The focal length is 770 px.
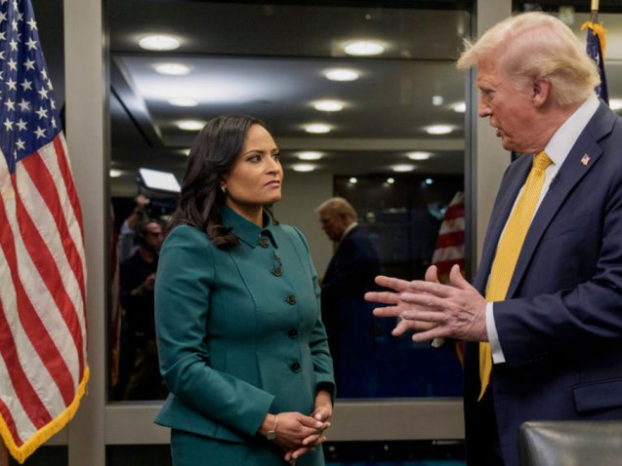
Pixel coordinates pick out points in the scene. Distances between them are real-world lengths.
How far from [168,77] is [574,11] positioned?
1.72 m

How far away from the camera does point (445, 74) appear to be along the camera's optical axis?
10.8ft

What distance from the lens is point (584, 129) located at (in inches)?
66.0

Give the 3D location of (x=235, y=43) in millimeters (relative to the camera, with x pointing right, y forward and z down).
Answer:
(-314, 3210, -792)

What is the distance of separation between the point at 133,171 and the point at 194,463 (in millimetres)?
1590

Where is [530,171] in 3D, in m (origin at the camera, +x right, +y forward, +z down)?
(0.53, 1.88, -0.15)

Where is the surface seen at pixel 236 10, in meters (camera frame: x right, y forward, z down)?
(-0.31, 3.18, -0.92)

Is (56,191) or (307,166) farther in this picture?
(307,166)

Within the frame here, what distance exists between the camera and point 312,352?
2.10m

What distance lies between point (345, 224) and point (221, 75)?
2.66ft

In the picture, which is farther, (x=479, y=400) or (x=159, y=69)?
(x=159, y=69)

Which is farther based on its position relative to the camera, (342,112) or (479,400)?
(342,112)

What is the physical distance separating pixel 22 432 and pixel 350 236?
1490 millimetres

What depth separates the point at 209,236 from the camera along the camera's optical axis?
1.85 meters

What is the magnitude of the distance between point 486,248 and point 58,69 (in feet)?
6.37

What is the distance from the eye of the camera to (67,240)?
260 centimetres

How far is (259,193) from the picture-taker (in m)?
1.93

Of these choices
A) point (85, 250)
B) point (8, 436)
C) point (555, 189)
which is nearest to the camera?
point (555, 189)

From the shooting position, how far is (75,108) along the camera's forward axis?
2.96 meters

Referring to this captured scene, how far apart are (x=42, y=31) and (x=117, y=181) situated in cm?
66

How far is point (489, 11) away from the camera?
10.1 ft

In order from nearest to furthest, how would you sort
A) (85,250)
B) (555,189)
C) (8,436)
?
(555,189)
(8,436)
(85,250)

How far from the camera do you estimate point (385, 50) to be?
3269 mm
